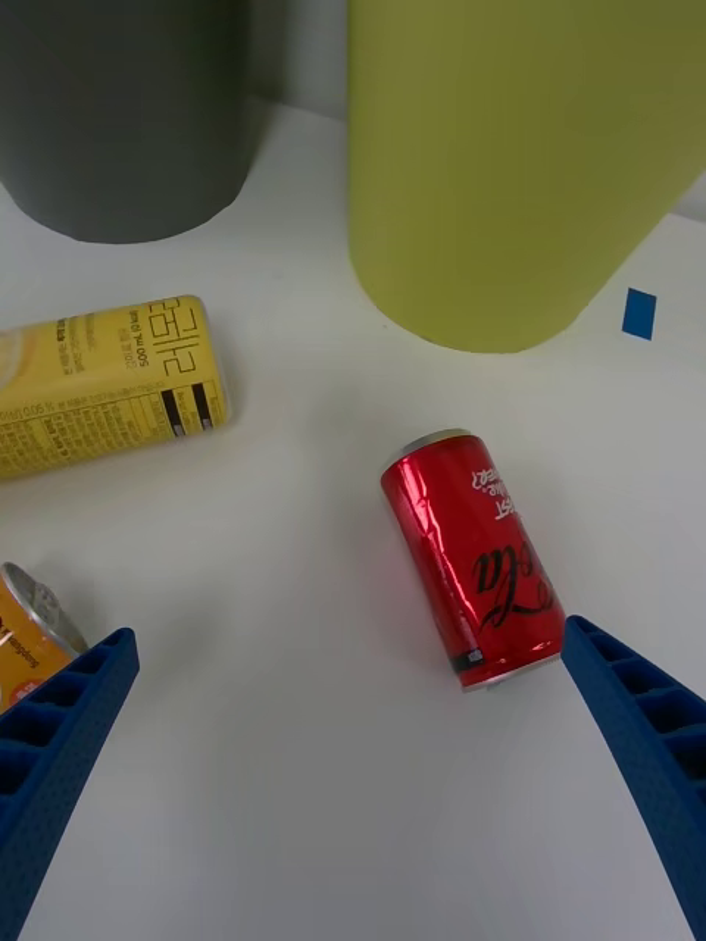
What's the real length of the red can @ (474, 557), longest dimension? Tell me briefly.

The estimated length of the red can @ (474, 557) is 10.2 cm.

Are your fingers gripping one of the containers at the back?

No, they aren't.

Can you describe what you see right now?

I see a red can, a yellow can and a partly visible orange can lying on a white surface, with a dark gray container and a yellow-green container behind them and blue gripper fingers at the edges.

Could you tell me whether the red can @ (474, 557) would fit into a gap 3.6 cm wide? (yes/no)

no

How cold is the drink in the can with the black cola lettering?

I can't tell from a photo.

